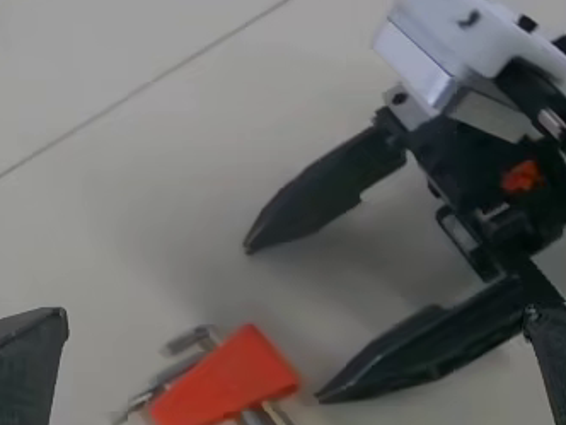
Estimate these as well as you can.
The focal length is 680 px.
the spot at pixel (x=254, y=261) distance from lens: 28.0 cm
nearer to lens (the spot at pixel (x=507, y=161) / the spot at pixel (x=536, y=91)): The spot at pixel (x=536, y=91)
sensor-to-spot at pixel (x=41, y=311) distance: 9.6 cm
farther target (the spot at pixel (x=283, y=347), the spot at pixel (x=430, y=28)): The spot at pixel (x=283, y=347)
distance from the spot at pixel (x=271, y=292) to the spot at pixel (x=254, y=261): 1.7 cm
